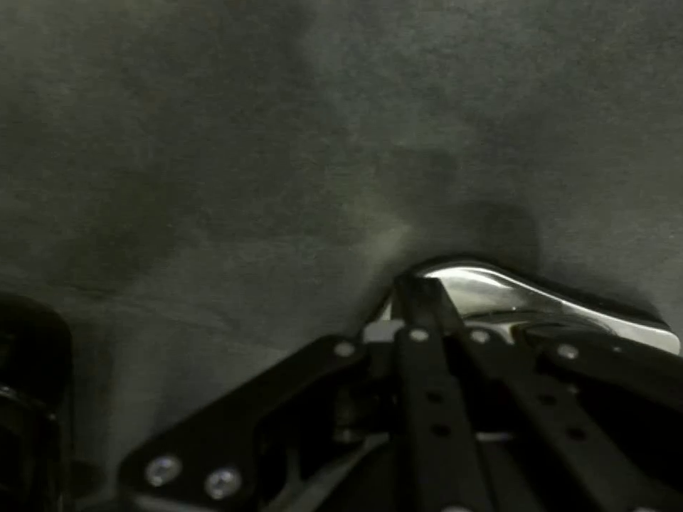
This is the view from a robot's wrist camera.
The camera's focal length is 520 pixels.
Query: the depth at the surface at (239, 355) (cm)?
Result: Maybe 26.6 centimetres.
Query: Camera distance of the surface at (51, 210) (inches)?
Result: 7.8 inches or so.
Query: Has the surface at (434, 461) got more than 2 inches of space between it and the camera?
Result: yes
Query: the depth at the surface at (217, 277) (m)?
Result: I'd estimate 0.229 metres.
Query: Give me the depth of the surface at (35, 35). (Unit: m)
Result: Its depth is about 0.155 metres.
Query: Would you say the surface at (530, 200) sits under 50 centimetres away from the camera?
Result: yes
